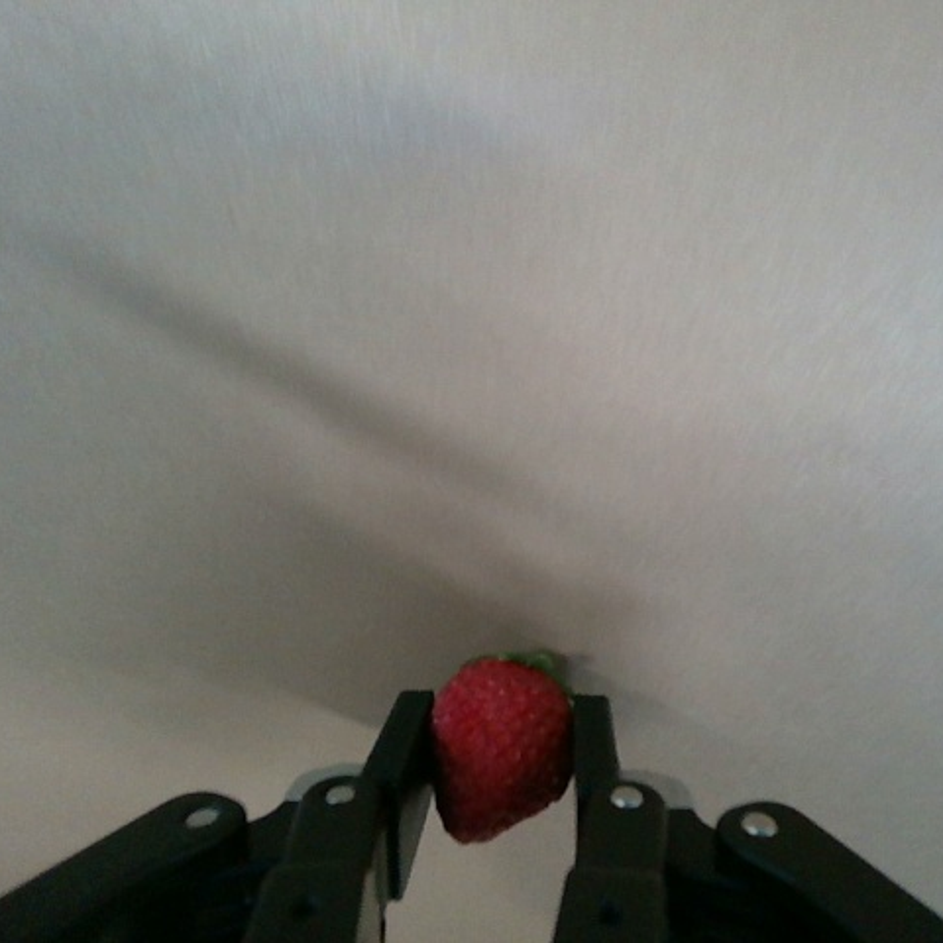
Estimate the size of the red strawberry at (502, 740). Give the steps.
Physical size ≈ 3.1 cm
Edges: (496, 657), (509, 826)
Size in the image = sqrt((509 - 496)^2 + (826 - 657)^2) = 169 px
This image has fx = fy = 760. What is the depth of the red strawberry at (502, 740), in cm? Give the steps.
Distance = focal length * physical size / size in the image = 760 * 3.1 / 169 = 13.9 cm
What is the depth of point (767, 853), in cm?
10.3
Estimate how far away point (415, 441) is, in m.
0.154
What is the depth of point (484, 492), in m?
0.156
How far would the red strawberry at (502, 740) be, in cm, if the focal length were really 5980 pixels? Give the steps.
Distance = focal length * physical size / size in the image = 5980 * 3.1 / 169 = 109.7 cm
